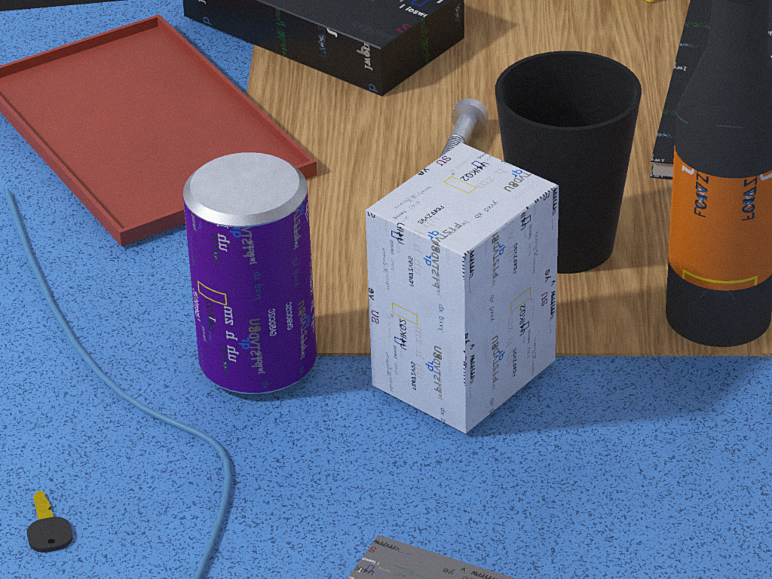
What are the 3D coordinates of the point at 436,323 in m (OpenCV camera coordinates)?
(0.027, 0.018, 1.270)

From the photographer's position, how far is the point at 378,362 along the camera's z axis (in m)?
1.320

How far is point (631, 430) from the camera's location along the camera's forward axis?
1303 millimetres

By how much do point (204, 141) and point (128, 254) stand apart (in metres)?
0.118

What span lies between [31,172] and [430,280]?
14.32 inches

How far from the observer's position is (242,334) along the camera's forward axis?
1301mm

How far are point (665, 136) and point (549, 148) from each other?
0.574 feet

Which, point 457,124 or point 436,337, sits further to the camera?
point 457,124

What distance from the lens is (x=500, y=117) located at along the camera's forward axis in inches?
53.84

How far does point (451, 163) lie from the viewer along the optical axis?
1.293 m

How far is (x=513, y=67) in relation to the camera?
1389 mm

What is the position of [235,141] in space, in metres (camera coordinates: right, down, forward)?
(-0.095, -0.094, 1.526)

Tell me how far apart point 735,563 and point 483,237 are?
0.209m

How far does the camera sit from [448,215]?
1.255 meters

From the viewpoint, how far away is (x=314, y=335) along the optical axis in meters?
1.338

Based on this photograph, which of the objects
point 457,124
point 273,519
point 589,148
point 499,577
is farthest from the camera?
point 457,124

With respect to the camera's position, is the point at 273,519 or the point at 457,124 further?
the point at 457,124
